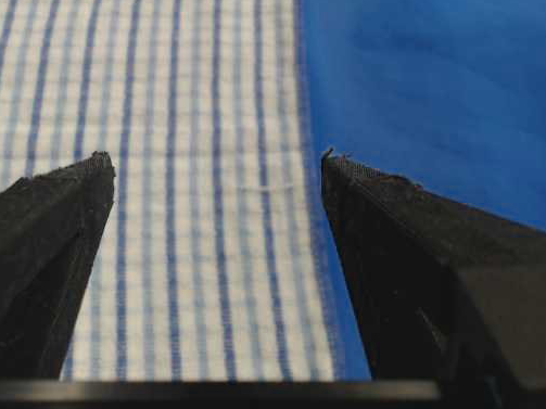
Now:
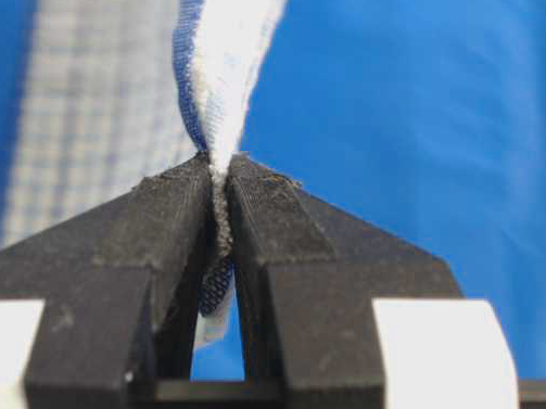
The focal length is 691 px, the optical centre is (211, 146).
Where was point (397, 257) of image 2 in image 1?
on the gripper
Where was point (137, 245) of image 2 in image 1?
on the gripper
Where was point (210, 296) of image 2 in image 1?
moved
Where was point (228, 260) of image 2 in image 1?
moved
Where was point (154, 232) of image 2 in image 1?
on the gripper
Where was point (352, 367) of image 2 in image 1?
on the gripper
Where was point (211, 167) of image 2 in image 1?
moved
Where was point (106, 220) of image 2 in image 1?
on the gripper
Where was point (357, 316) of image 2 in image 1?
on the gripper
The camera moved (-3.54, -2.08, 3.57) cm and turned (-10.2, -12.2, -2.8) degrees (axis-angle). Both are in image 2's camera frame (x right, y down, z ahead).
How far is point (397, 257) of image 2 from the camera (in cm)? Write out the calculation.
In image 1: it moves with the camera, so can't triangulate
Depth ~ 9.2 cm
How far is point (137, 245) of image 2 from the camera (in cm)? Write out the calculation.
In image 1: it moves with the camera, so can't triangulate
Depth ~ 10.0 cm
